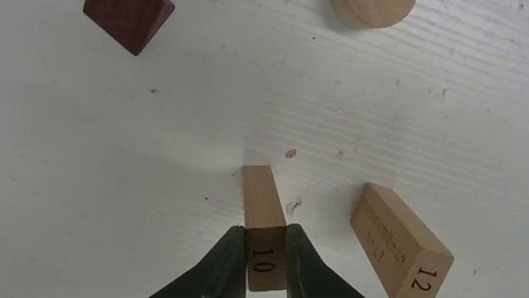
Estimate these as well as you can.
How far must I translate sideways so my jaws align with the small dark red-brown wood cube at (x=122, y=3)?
left: 6 cm
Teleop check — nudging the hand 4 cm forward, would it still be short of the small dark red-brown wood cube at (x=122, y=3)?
yes
